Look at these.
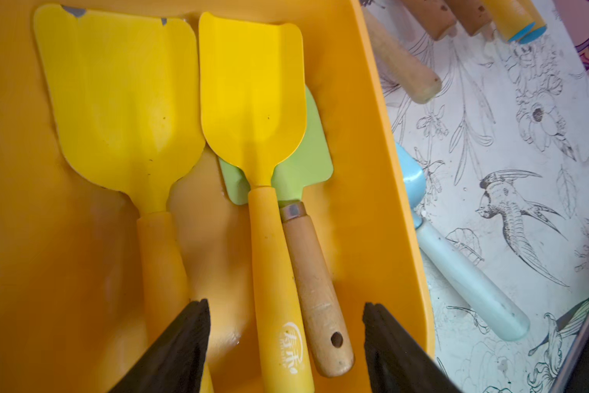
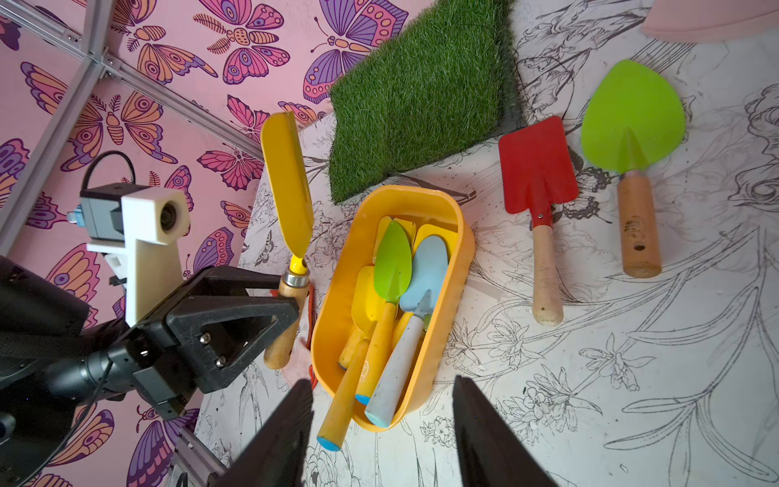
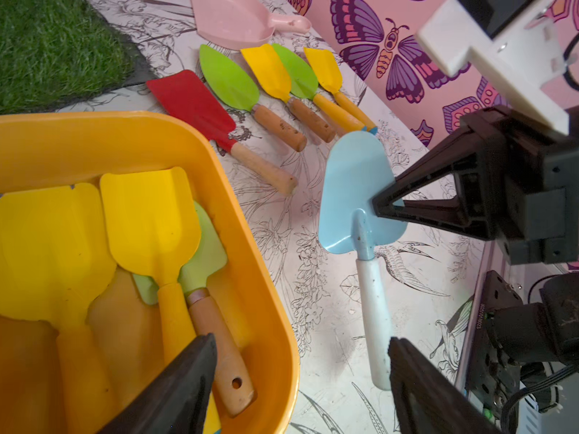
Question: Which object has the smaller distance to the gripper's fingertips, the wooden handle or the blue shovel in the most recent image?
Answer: The blue shovel

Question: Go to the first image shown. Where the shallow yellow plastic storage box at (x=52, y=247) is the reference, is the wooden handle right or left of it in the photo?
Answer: Right

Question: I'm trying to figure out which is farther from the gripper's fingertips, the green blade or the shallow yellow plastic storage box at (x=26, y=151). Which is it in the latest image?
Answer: The green blade

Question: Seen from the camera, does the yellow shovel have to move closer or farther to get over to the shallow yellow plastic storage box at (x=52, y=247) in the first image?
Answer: Closer

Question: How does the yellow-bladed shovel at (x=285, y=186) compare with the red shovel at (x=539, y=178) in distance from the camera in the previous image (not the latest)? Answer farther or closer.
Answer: Closer

